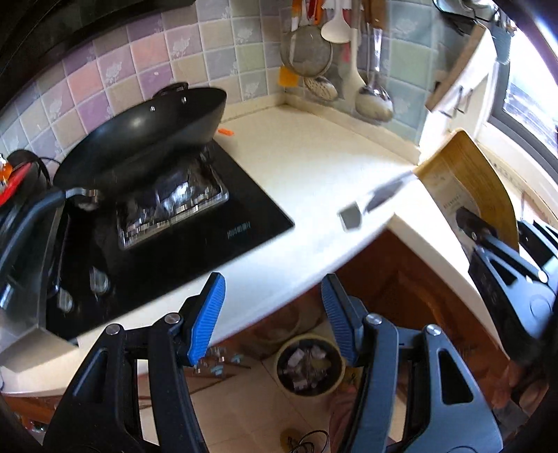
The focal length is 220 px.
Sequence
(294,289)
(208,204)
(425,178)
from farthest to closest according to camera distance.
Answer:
(208,204)
(294,289)
(425,178)

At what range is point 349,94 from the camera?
474 mm

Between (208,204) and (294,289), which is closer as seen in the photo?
(294,289)

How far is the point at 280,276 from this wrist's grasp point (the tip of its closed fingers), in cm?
16.8

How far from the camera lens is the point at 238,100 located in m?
0.68

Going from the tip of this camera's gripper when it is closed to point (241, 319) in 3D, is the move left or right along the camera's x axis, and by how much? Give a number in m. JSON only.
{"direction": "left", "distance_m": 0.044}

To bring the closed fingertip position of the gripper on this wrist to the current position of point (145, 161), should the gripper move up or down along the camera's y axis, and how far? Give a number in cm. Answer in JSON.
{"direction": "up", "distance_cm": 11.0}

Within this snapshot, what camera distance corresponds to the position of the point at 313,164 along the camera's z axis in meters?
0.47

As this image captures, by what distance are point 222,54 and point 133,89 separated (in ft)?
1.00

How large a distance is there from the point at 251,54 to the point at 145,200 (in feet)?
2.00

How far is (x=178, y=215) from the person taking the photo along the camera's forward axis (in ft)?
1.22

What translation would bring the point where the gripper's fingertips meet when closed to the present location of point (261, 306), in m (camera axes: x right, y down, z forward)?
(-0.018, 0.078, 0.138)

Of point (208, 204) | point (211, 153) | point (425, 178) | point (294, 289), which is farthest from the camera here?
point (211, 153)

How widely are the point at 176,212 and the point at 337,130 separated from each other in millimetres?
498

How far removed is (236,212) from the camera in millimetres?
376

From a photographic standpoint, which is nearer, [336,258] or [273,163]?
[336,258]

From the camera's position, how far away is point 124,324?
0.792 feet

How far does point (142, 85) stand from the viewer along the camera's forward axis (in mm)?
463

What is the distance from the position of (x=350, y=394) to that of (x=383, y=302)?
1.911ft

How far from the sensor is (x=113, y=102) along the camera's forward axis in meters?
0.44

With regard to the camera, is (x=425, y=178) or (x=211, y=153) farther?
(x=211, y=153)

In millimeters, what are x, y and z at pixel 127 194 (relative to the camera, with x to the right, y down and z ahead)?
(-209, -38, 253)

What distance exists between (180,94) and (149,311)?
487mm

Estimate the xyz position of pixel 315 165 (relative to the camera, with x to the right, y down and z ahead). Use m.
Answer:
(0.090, -0.126, 0.465)

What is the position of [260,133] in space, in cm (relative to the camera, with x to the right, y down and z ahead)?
(-4.2, -25.9, 59.7)

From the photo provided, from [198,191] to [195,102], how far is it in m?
0.22

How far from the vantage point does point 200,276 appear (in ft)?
0.97
